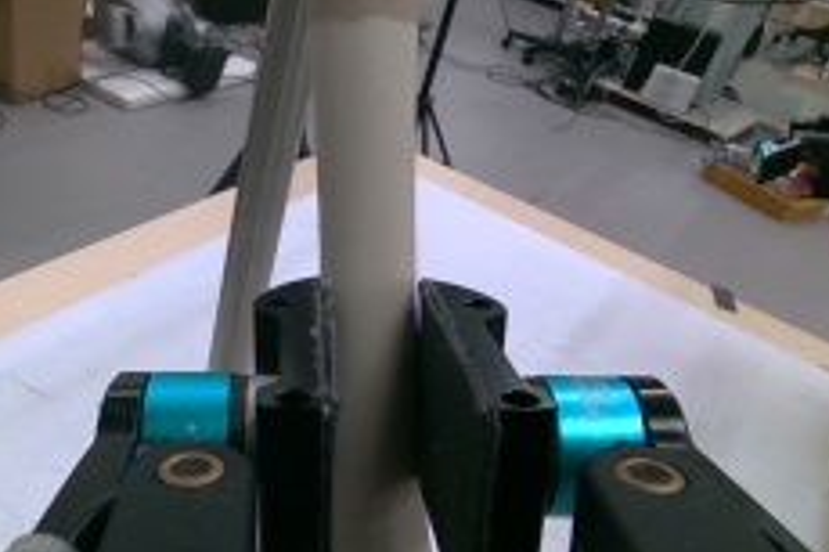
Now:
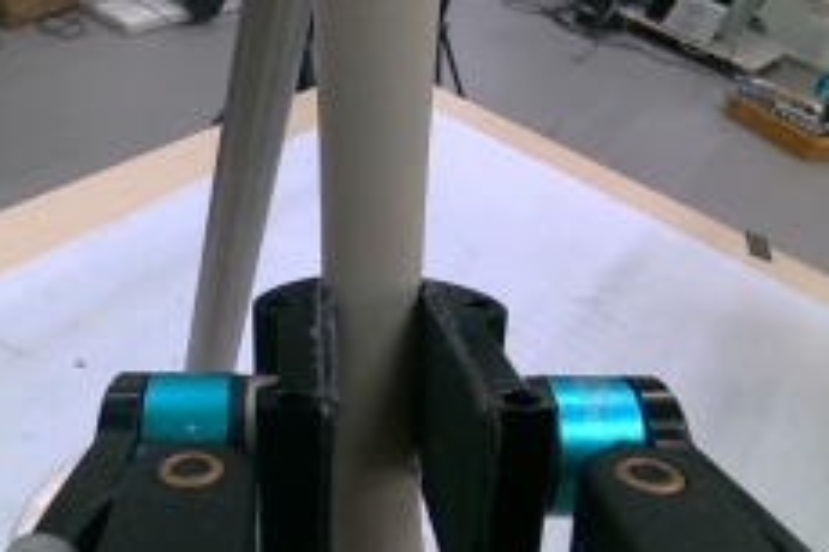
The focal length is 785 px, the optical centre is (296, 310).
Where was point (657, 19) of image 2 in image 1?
[634, 90]
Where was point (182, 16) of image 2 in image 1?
[179, 92]
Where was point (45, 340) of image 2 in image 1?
[68, 385]
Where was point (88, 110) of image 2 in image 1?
[90, 181]
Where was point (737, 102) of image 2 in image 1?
[714, 167]
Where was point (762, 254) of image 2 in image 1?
[726, 305]
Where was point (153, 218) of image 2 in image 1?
[163, 276]
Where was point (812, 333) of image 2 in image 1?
[773, 376]
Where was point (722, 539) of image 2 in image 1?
on the gripper
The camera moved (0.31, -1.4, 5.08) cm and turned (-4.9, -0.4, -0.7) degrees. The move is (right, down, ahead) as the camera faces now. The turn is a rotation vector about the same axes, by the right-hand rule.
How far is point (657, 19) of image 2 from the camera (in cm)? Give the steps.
In image 1: (634, 90)
Lens distortion: small
Corrected for the turn = (634, 90) rotated by (4.9, 0.4, 0.7) degrees = (653, 19)
Shift in x = 653 - 657 = -4 px, too small to triangulate
Depth ~ 345.8 cm
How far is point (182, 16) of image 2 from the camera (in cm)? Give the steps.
In image 1: (179, 92)
Lens distortion: small
Corrected for the turn = (179, 92) rotated by (4.9, 0.4, 0.7) degrees = (185, 17)
Shift in x = 185 - 182 = 3 px, too small to triangulate
Depth ~ 248.5 cm
